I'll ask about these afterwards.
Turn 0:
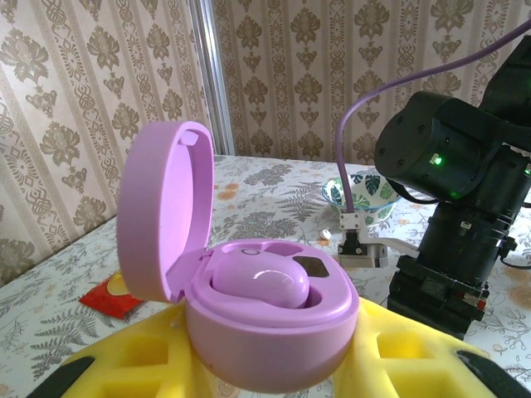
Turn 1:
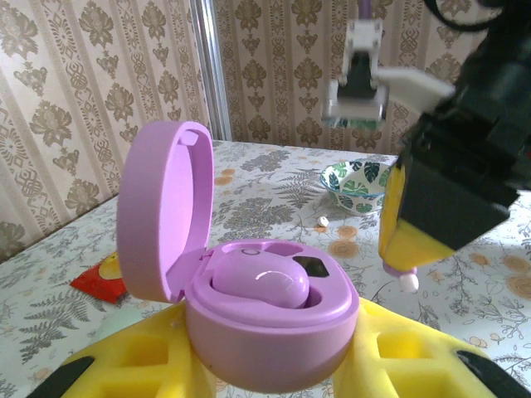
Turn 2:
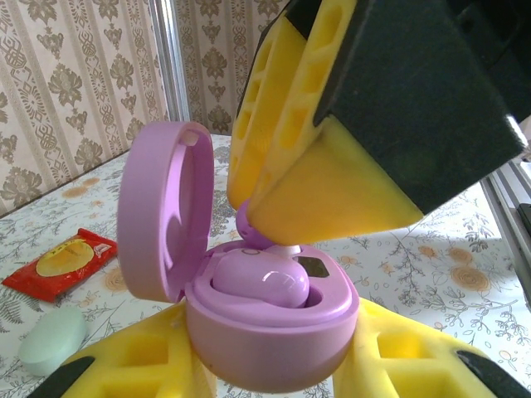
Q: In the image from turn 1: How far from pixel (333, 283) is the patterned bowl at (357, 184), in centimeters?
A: I'd say 47.7 centimeters.
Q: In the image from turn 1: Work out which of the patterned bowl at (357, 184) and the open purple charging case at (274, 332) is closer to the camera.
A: It looks like the open purple charging case is nearer.
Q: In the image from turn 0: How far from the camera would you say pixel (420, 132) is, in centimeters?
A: Roughly 22.7 centimeters.
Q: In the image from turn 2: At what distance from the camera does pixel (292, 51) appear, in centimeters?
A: That's 10.2 centimeters.
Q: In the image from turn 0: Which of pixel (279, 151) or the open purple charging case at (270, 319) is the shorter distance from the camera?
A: The open purple charging case at (270, 319) is in front.
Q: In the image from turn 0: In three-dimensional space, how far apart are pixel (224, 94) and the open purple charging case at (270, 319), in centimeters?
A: Around 85.9 centimeters, point to point.
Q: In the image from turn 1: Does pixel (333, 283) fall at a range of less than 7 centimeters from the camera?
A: No
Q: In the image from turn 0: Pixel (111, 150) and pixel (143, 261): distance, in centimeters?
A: Roughly 62.4 centimeters in a straight line.
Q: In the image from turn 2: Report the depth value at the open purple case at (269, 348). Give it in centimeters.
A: Looks like 6.7 centimeters.
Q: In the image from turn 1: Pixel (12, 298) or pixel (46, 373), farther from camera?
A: It's pixel (12, 298).
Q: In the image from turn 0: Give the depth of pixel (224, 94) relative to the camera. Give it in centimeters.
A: Pixel (224, 94) sits about 86.2 centimeters away.
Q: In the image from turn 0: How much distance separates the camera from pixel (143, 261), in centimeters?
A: It's roughly 7.6 centimeters from the lens.
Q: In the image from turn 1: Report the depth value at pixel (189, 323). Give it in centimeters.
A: Its depth is about 7.8 centimeters.
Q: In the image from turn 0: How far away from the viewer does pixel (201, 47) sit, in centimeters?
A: Looks like 80.4 centimeters.
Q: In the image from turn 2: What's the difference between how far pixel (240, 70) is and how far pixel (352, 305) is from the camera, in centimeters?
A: Close to 68.6 centimeters.
